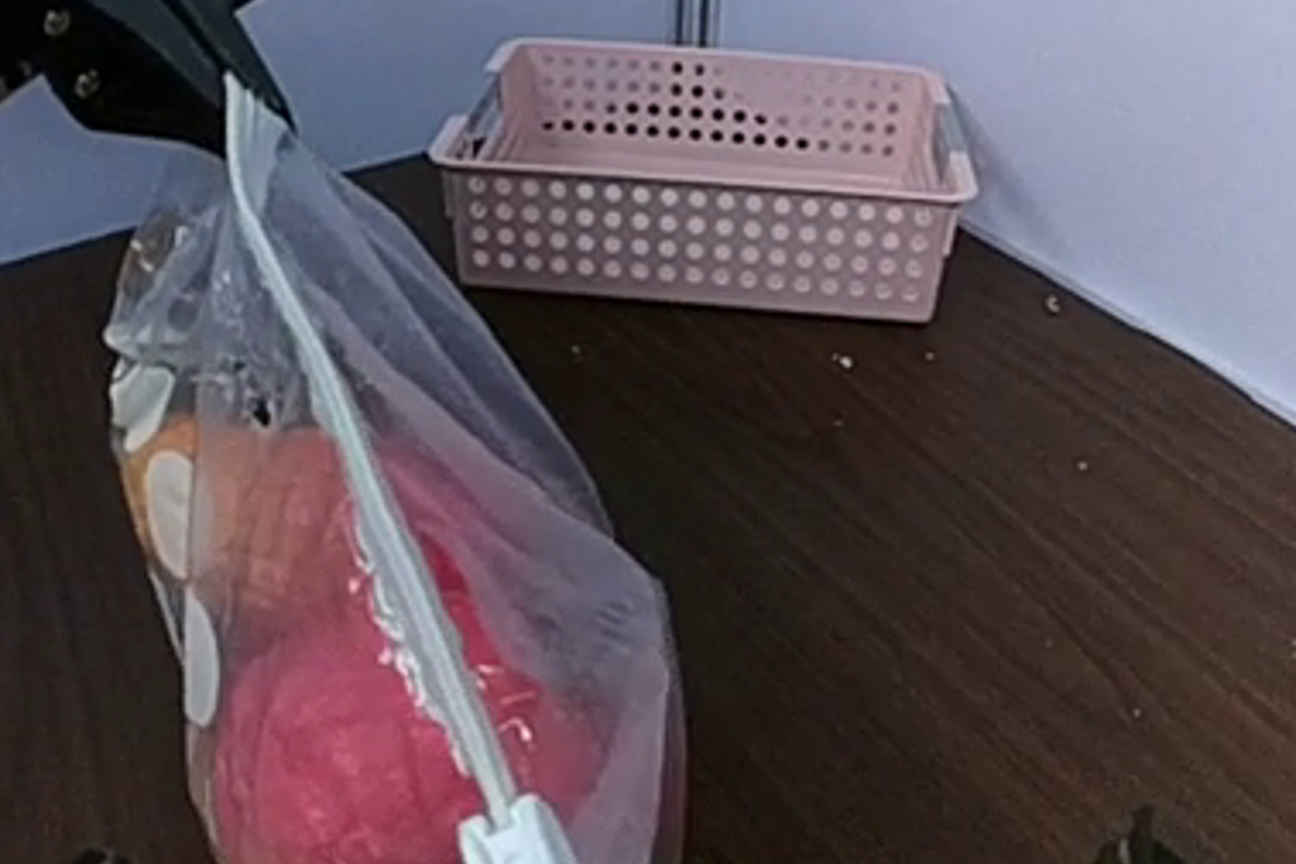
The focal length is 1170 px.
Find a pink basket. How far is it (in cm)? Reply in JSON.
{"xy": [666, 128], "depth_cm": 79.9}
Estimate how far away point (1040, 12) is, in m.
0.676
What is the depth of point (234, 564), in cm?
19.4
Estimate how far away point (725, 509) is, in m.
0.503
